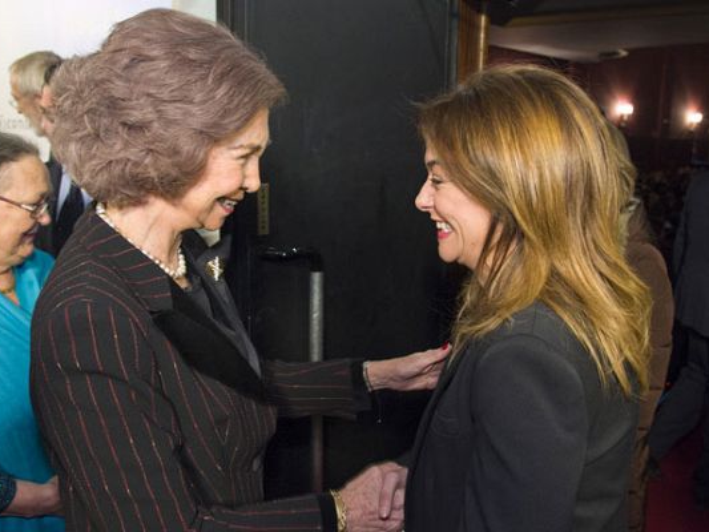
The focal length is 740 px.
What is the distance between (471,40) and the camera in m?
2.56

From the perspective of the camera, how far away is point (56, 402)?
39.1 inches

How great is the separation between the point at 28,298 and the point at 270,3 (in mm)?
1022

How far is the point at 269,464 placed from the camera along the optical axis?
2.36m

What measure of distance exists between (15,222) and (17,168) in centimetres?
12

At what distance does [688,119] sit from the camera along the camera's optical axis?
10288 mm

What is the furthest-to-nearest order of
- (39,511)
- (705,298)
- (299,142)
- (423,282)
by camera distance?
(705,298) → (423,282) → (299,142) → (39,511)

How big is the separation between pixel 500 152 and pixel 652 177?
6.29 meters

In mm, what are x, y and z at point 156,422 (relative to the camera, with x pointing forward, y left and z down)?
(1020, 273, 216)

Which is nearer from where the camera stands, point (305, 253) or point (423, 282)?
point (305, 253)

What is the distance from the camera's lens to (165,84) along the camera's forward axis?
1072 mm

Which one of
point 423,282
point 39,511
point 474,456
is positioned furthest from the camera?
point 423,282

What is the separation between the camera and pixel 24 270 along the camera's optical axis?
170cm

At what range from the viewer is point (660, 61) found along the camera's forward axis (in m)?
9.92

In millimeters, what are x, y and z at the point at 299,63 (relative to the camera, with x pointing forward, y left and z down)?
(2157, 159, -591)

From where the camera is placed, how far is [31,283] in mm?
1690

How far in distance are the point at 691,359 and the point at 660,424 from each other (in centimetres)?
37

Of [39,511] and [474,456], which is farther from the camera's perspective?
[39,511]

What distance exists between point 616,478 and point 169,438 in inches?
25.6

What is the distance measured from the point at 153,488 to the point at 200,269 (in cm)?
48

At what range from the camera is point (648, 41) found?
626 centimetres

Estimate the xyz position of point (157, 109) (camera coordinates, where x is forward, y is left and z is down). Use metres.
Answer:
(1.08, 0.29, -0.23)

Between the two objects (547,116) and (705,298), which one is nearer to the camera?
(547,116)
